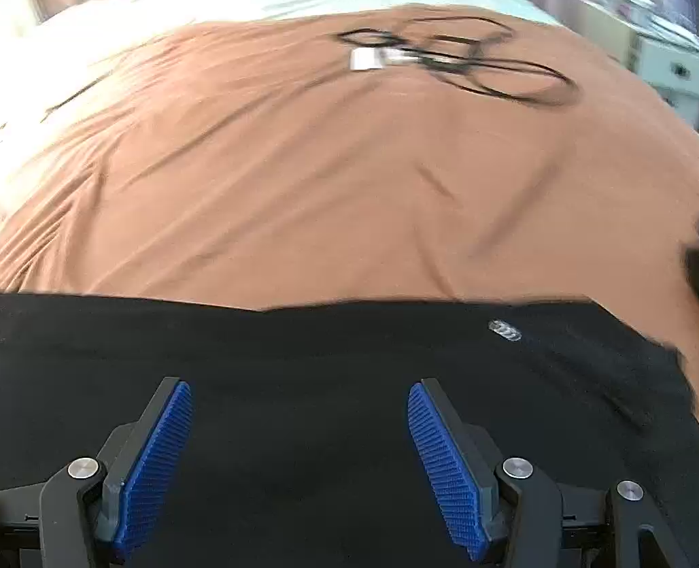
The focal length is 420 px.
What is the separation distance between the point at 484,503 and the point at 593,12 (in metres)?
1.50

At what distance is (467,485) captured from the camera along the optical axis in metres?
0.07

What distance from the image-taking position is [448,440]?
0.09 m

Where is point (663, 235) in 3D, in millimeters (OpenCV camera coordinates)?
(310, -45, 335)

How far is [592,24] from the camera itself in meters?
1.03

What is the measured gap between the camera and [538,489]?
0.07 m

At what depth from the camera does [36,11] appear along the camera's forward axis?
101.1 centimetres

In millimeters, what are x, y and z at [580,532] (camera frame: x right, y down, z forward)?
(46, 47, 64)

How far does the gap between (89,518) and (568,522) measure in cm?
8.8

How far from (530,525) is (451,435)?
0.103 feet

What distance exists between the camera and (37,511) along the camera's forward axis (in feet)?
0.18

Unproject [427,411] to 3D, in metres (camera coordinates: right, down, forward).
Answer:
(0.020, 0.031, 0.103)

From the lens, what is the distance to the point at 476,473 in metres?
0.08

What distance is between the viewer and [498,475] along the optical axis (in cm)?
7.5

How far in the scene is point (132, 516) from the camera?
2.45 inches
